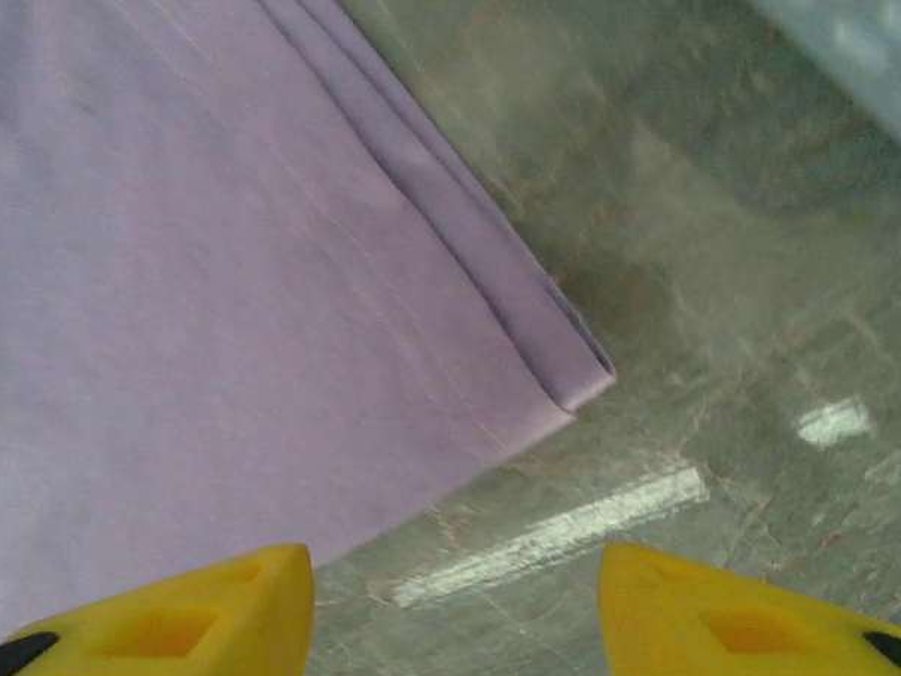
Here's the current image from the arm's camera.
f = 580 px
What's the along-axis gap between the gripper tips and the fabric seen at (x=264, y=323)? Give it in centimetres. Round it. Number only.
6
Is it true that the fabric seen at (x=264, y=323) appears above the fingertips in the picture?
yes
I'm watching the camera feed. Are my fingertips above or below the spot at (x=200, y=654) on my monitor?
above
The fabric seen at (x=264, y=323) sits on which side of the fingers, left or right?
left
